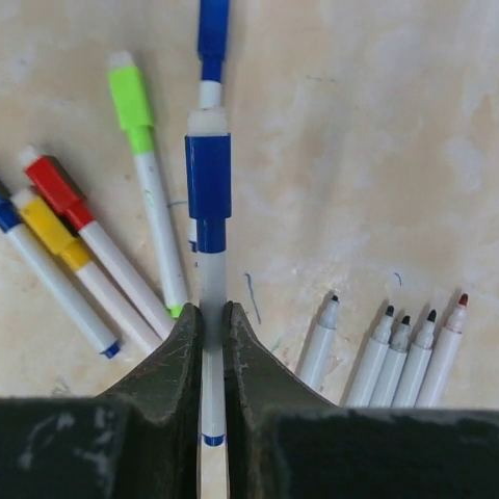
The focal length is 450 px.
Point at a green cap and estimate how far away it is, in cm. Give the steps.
Position in the image: (126, 77)
Opposite edges: (118, 53), (144, 152)
Span in pixels = sqrt((144 - 118)^2 + (152 - 53)^2) = 102 px
Real span: about 4.0 cm
Depth = focal length * real span / span in pixels = 450 * 4.0 / 102 = 17.6 cm
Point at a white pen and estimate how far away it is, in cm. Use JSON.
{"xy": [376, 345], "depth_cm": 20.0}
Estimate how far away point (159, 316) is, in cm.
19.8
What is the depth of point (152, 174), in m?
0.189
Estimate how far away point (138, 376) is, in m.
0.086
